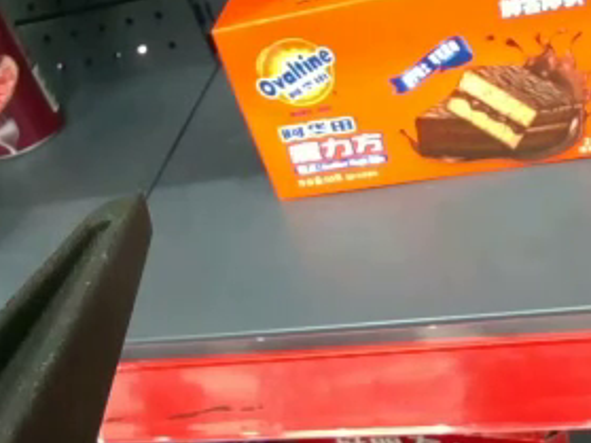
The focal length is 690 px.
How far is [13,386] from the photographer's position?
8.5 centimetres

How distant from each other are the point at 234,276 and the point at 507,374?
0.461 ft

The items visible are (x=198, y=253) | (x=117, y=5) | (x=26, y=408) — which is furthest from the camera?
(x=117, y=5)

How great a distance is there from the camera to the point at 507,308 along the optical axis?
0.277 metres

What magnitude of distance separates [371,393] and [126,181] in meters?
0.230

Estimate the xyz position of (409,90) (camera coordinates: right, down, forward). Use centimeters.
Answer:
(5.5, -6.3, 33.1)

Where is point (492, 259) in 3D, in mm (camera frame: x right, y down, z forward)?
(87, 16, 301)

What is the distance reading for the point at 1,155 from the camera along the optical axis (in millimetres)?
515

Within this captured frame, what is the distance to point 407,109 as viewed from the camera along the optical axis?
337 mm

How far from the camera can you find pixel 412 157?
353mm

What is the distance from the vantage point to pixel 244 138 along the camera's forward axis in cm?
44.7

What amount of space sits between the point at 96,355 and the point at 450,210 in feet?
0.839

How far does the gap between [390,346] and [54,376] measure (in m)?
0.208

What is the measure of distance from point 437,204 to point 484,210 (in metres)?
0.025

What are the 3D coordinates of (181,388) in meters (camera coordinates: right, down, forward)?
(-0.050, 0.074, 0.315)

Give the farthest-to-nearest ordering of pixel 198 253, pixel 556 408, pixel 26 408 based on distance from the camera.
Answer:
1. pixel 198 253
2. pixel 556 408
3. pixel 26 408

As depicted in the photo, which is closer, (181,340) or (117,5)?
(181,340)

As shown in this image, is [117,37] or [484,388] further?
[117,37]

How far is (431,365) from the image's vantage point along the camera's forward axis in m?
0.276

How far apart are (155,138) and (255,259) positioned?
168 millimetres

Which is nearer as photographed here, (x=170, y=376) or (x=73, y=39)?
(x=170, y=376)

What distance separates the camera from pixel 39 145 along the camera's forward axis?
0.518 meters

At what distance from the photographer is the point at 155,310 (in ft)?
1.119
